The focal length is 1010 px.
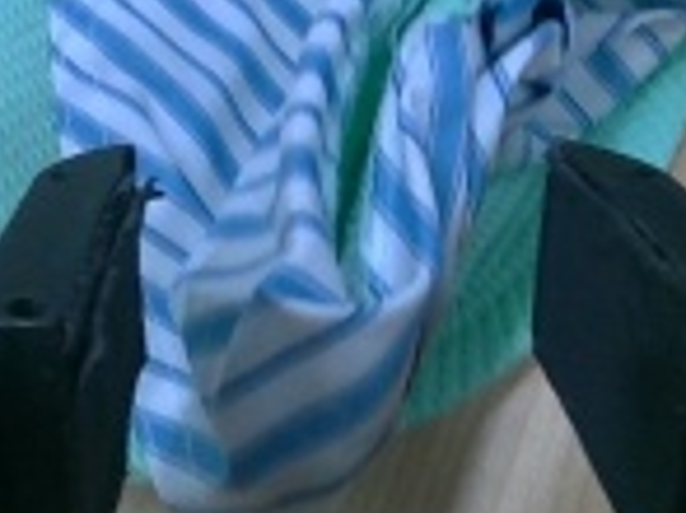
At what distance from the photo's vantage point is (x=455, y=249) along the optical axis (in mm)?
124

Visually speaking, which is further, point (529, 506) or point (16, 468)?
point (529, 506)

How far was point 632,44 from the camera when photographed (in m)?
0.17

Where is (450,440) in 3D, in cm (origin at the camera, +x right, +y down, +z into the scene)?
(1.5, 2.6, 14.8)

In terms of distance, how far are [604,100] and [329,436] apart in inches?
3.04

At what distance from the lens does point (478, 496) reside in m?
0.14

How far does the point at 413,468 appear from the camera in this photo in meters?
0.15

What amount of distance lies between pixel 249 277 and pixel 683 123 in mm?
92

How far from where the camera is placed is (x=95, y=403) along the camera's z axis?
78 mm

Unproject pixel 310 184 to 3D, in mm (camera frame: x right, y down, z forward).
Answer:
(-4, -10, 132)

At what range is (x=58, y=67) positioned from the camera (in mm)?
154

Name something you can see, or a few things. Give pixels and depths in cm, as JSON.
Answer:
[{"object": "green cloth", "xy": [21, 6], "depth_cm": 16.1}, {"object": "striped cloth", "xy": [301, 146], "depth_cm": 13.4}]

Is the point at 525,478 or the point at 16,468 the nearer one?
the point at 16,468

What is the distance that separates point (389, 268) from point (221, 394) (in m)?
0.03

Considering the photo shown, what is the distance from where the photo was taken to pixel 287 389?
4.53 inches

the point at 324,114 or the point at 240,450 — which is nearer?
the point at 240,450

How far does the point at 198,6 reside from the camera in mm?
158

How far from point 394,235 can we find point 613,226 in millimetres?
44
